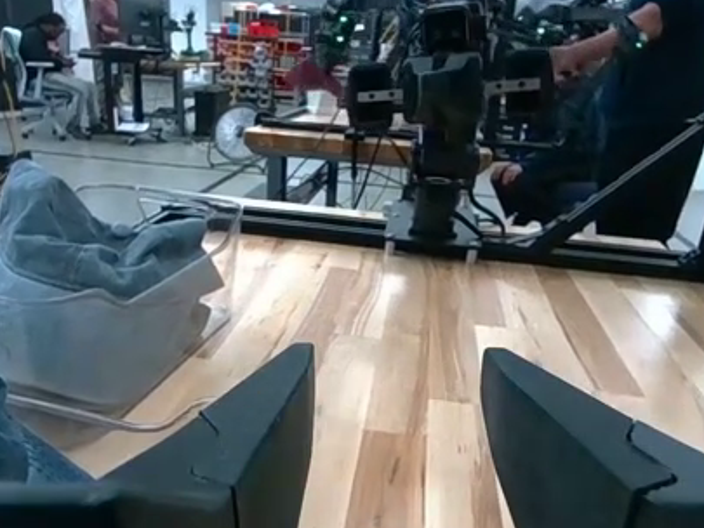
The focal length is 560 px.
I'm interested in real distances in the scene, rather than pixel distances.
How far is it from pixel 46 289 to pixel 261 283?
0.863 feet

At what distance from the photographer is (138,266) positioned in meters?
0.43

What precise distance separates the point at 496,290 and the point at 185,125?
5374 millimetres

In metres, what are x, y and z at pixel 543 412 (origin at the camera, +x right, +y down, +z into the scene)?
(0.027, 0.021, 0.079)

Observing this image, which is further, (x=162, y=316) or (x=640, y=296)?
(x=640, y=296)

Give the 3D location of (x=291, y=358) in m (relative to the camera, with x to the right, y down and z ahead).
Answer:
(-0.011, 0.017, 0.098)

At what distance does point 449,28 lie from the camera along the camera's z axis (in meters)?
0.54

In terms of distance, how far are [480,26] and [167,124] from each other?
17.786 ft

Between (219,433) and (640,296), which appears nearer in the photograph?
(219,433)

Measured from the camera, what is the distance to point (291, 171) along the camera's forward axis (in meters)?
2.12

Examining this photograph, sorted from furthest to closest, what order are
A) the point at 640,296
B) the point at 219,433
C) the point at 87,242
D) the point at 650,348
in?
the point at 640,296, the point at 650,348, the point at 87,242, the point at 219,433

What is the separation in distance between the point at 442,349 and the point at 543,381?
431 millimetres

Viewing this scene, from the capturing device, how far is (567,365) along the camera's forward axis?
499 millimetres

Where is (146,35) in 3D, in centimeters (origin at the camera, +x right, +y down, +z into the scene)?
(-174.0, -193.8, 482.0)

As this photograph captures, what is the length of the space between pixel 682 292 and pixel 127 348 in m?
0.65

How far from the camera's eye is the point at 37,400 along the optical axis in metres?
0.38

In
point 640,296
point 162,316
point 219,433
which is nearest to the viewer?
point 219,433

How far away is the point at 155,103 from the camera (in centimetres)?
540.1

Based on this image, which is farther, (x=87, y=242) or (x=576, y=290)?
(x=576, y=290)

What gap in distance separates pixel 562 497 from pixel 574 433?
10 mm

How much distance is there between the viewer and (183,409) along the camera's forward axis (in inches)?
15.81

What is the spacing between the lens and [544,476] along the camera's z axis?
8.0 cm

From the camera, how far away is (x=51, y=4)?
4.70 m
